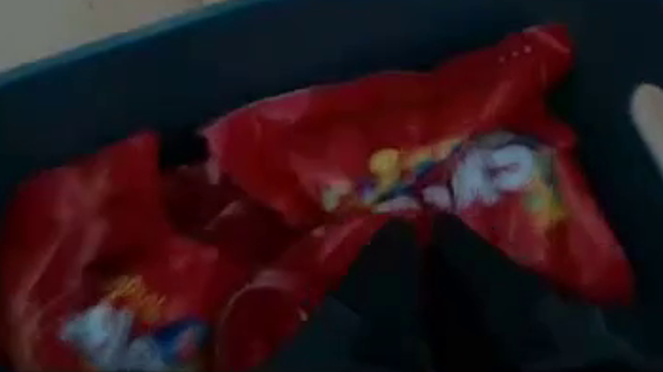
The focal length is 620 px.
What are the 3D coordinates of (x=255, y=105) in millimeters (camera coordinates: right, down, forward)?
(-16, -17, 132)

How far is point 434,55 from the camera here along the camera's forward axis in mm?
138

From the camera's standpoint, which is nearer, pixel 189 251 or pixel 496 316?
pixel 496 316

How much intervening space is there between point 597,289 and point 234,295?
7.5 cm

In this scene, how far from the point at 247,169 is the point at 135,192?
0.024m

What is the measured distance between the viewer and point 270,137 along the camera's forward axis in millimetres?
130

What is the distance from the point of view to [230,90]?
0.129 m

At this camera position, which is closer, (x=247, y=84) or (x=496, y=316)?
(x=496, y=316)

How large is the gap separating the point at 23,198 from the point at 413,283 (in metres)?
0.092

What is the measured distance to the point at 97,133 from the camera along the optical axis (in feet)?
0.421

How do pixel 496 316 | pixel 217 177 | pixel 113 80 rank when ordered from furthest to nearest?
1. pixel 217 177
2. pixel 113 80
3. pixel 496 316

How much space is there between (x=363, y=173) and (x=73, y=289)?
63 mm

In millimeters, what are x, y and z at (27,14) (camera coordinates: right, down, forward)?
(-87, -49, 175)

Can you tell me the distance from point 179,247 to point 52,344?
30mm

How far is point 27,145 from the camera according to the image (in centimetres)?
12.5

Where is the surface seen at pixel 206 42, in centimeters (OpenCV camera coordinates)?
(-2.3, -2.7, 11.3)

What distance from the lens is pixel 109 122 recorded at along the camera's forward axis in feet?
0.414

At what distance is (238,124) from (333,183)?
0.078 ft

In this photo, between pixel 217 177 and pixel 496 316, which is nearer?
pixel 496 316

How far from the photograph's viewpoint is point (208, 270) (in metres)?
0.127

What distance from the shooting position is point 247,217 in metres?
0.135

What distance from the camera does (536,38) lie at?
132mm

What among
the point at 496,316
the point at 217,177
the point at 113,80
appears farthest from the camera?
the point at 217,177
